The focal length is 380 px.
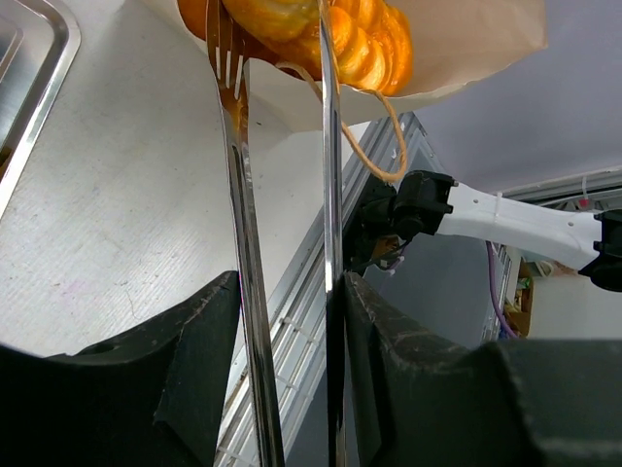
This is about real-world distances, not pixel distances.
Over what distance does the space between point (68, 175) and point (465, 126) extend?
69.9 cm

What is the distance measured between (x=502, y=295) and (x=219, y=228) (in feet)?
2.755

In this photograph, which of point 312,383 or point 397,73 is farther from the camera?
point 312,383

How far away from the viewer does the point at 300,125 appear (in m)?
0.535

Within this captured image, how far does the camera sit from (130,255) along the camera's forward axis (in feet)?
1.265

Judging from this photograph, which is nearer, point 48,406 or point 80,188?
point 48,406

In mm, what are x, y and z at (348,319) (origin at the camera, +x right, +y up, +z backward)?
(15, -27, -127)

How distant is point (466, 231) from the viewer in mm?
529

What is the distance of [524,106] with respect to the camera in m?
0.682

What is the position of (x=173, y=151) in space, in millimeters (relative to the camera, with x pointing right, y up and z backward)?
(-148, 97, -431)

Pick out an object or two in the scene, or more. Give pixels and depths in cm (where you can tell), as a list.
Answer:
- orange pastry [282,15]
- bag [466,39]: 36.8 cm

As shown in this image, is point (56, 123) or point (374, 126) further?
point (374, 126)

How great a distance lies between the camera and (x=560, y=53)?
0.597 meters

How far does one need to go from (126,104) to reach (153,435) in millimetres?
409

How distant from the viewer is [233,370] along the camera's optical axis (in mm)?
451

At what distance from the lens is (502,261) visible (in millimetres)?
1024

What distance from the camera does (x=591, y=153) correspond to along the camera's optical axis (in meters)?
0.693

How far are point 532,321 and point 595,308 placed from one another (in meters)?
0.346
